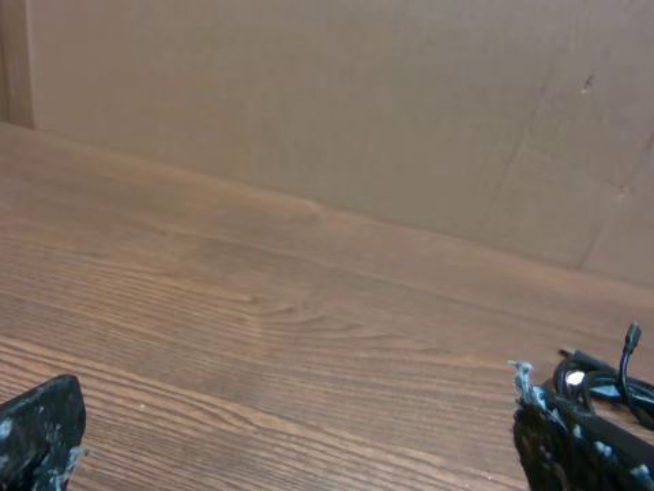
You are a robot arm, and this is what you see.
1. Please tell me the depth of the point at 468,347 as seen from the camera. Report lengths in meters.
The point at 468,347 sits about 0.413 meters away.
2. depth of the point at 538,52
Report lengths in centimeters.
I'd estimate 52.1 centimeters.
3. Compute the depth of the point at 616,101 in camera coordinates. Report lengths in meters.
That's 0.533 meters.
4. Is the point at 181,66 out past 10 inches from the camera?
Yes.
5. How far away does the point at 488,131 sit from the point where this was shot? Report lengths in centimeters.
Close to 56.6 centimeters.
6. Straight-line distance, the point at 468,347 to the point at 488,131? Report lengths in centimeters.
That's roughly 29.2 centimeters.
